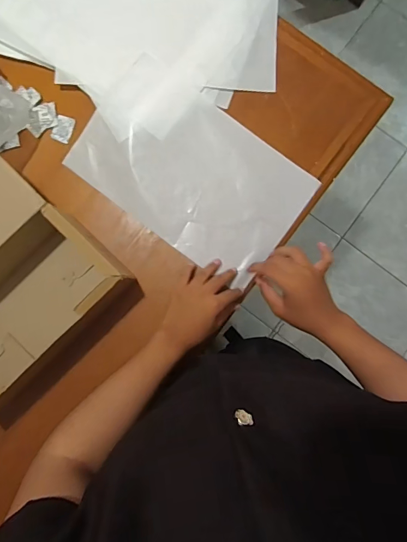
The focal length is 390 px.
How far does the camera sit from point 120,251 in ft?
1.94

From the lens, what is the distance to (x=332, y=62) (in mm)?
596

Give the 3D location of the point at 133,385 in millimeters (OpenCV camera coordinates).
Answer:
(-80, 132, 454)

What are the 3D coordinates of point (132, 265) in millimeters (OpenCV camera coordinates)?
(-106, -9, 588)

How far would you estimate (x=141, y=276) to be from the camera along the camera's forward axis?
587 millimetres

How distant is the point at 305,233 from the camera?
138.4cm

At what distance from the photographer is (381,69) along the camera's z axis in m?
1.37

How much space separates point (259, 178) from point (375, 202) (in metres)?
0.89

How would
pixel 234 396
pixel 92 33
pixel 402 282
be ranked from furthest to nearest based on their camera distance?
pixel 402 282, pixel 92 33, pixel 234 396

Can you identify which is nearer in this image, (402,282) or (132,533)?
(132,533)

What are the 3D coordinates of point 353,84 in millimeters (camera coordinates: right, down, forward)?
(234, -291, 591)

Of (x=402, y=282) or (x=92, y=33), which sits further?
(x=402, y=282)

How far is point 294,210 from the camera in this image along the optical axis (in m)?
0.58

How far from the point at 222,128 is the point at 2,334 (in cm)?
45.2

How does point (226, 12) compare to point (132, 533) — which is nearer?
point (132, 533)

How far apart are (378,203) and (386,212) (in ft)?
0.14

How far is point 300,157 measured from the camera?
592 millimetres

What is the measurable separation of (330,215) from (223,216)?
0.87m

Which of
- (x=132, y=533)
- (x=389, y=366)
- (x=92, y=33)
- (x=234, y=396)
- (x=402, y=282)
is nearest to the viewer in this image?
(x=132, y=533)

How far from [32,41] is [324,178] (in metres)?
0.49

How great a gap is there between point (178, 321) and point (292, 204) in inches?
9.75

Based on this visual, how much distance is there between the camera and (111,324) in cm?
59.2

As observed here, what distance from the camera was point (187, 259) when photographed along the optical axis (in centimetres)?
58.4
